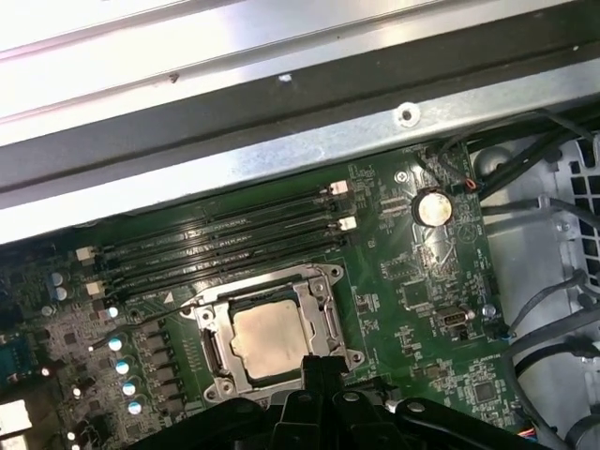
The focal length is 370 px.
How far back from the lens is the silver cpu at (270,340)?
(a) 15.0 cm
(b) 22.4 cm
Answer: b
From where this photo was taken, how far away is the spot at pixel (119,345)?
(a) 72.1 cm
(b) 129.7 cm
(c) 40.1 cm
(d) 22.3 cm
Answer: d
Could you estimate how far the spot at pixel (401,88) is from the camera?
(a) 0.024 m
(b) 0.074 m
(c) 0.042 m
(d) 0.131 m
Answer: b
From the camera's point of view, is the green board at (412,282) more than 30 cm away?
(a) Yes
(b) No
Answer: b
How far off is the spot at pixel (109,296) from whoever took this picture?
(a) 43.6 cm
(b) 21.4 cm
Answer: b
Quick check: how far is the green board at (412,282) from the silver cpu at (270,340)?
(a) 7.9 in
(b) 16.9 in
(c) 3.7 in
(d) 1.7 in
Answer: c
